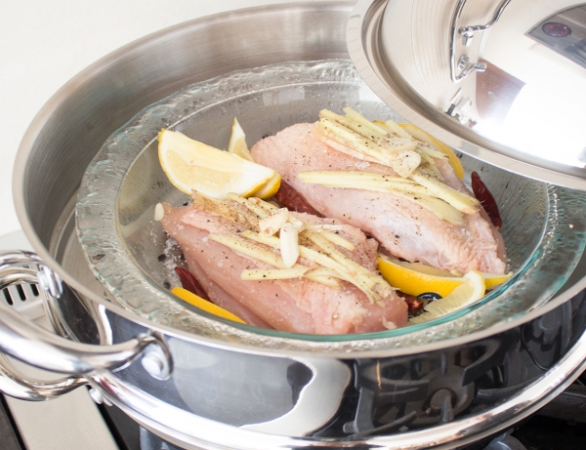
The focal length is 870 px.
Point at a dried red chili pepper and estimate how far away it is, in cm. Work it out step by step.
Location: (485, 199)
Edges: (472, 173), (500, 226)
Apparent span = √((500 - 472)² + (226 - 173)²) = 60 px
Actual span ≈ 3.6 cm
Distance from the camera = focal length · actual span / apparent span = 870 · 3.6 / 60 = 52.2 cm
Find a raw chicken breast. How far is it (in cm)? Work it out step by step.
Location: (384, 208)
Edges: (257, 143), (505, 266)
Apparent span = √((505 - 257)² + (266 - 143)²) = 277 px
Actual span ≈ 15.8 cm
Distance from the camera = focal length · actual span / apparent span = 870 · 15.8 / 277 = 49.6 cm
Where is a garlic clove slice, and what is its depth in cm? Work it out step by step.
Location: (289, 244)
Edges: (288, 224), (290, 266)
Apparent span = √((290 - 288)² + (266 - 224)²) = 42 px
Actual span ≈ 2.3 cm
Distance from the camera = focal length · actual span / apparent span = 870 · 2.3 / 42 = 47.6 cm
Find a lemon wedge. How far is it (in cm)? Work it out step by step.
Location: (428, 277)
Edges: (379, 270), (510, 277)
Apparent span = √((510 - 379)² + (277 - 270)²) = 131 px
Actual span ≈ 7.1 cm
Distance from the camera = focal length · actual span / apparent span = 870 · 7.1 / 131 = 47.2 cm
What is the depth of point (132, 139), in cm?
51.7
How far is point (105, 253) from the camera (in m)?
0.455
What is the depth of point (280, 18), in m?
0.583
